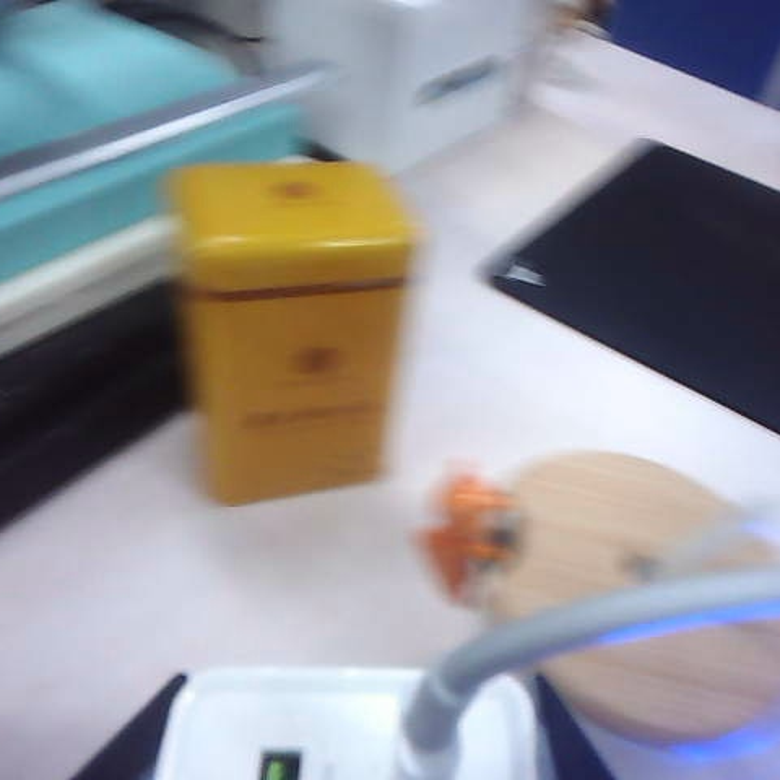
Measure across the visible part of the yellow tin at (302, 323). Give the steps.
Actual size ≈ 14.1 cm
Opposite edges: (288, 164), (317, 488)
Size in pixels = sqrt((317 - 288)^2 + (488 - 164)^2) = 325 px
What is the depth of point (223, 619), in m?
0.288
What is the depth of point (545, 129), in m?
0.681
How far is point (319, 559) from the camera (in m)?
0.314
